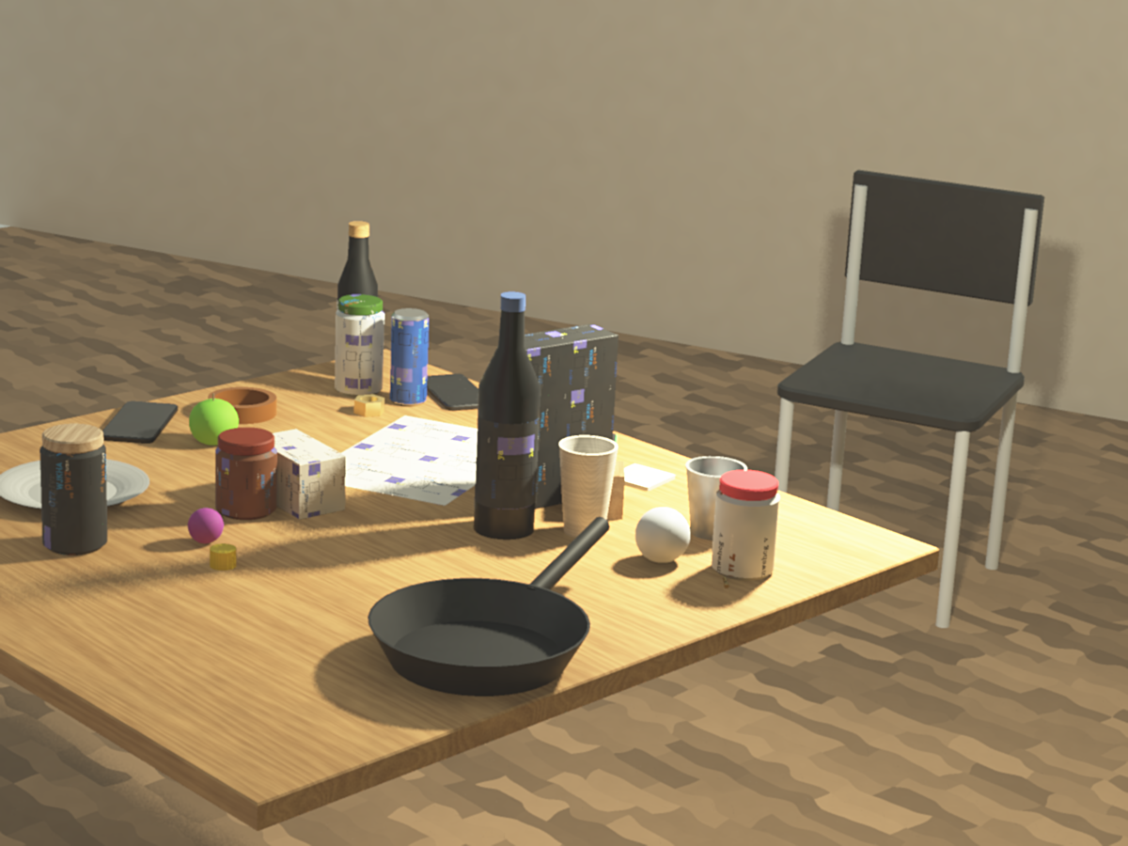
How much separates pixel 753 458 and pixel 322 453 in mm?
3001

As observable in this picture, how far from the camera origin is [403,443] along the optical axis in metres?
3.149

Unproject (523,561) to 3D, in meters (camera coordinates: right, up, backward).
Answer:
(-0.049, -0.166, -2.756)

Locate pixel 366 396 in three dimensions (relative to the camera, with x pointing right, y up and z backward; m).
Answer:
(-0.282, 0.038, -3.274)

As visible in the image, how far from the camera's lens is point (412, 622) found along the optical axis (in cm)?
253.8

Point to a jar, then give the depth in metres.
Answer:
[245,474], 2.819 metres

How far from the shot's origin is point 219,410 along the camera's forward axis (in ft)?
10.097

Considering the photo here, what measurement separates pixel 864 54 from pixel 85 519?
397.3 centimetres

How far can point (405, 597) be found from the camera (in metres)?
2.541

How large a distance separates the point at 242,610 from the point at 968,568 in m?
2.845

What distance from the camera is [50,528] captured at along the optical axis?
270.0cm

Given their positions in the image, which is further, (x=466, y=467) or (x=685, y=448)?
(x=685, y=448)

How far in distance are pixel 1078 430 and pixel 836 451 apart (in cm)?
117.7

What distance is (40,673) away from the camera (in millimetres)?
2399

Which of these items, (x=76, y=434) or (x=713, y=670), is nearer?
(x=76, y=434)

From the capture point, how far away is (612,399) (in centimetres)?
295.1

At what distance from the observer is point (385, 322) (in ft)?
22.262

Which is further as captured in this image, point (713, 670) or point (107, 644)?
point (713, 670)
